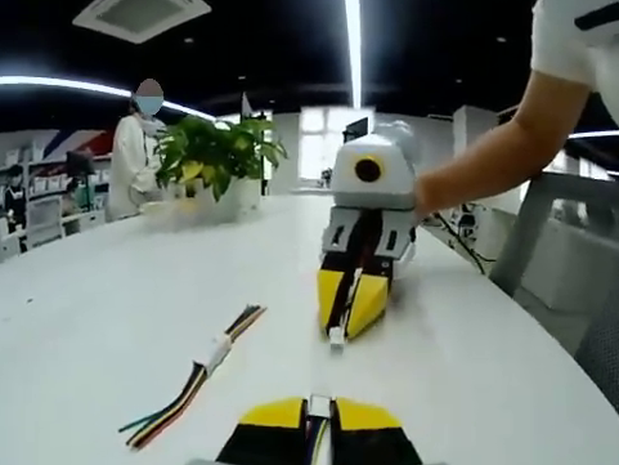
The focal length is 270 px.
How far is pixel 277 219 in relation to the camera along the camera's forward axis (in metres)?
0.760

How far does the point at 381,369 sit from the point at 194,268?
28.1 centimetres

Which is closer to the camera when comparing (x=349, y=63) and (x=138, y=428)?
(x=138, y=428)

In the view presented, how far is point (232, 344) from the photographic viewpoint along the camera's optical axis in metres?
0.175

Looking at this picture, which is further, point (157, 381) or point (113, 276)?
point (113, 276)

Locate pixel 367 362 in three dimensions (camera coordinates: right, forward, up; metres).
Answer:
(0.037, 0.155, -0.082)

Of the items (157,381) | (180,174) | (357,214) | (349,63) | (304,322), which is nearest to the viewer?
(157,381)

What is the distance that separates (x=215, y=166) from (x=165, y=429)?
0.643 metres

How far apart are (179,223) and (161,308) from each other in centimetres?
49.1

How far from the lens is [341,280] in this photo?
0.204 meters

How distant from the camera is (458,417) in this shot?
0.099m

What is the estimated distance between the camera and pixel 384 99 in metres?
4.955

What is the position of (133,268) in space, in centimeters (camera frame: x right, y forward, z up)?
(-26.4, 34.2, -4.4)

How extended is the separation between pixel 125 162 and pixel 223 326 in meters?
1.400

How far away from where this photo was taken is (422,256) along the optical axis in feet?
1.312

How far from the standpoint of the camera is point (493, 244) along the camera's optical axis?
9.836 feet

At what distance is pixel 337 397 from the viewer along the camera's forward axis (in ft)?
0.411
